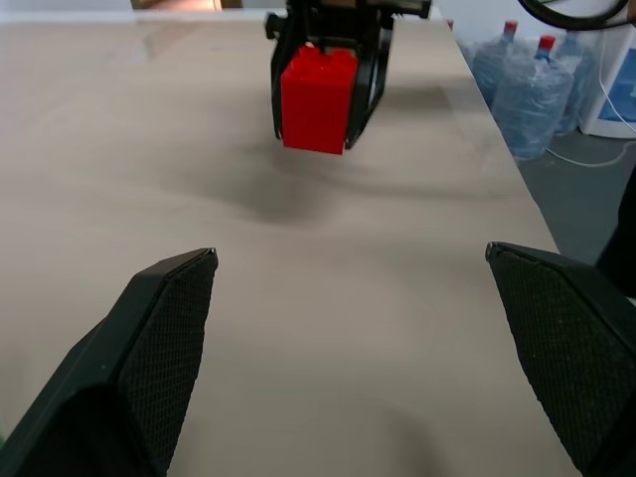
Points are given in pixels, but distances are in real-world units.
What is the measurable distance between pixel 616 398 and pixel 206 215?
0.199m

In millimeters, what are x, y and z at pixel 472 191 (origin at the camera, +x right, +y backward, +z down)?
(91, -231, -29)

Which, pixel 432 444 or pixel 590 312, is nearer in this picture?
pixel 590 312

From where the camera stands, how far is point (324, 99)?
17.6 centimetres

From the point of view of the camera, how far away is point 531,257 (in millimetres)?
84

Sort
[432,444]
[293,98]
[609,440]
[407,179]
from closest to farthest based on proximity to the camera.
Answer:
[609,440], [432,444], [293,98], [407,179]

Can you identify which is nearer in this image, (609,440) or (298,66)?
(609,440)

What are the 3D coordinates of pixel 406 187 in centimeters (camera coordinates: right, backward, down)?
(5.3, -23.5, -3.2)

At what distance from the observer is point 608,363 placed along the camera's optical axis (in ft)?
0.201

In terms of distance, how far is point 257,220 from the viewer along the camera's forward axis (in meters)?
0.217

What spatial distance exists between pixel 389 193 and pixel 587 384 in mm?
173

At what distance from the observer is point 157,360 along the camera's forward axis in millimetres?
66

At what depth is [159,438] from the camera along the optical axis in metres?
0.066

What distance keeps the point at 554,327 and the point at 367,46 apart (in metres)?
0.180

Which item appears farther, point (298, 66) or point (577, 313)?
point (298, 66)

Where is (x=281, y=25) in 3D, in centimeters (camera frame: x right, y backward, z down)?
(-2.1, -22.6, -12.5)

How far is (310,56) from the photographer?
0.189m

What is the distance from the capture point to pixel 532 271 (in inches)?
3.23

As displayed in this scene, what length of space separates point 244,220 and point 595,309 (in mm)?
177

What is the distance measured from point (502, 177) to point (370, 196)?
0.086 metres

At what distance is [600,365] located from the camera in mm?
63

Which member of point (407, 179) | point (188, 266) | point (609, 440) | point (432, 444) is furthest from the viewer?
point (407, 179)

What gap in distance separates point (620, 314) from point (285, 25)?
21.5 centimetres
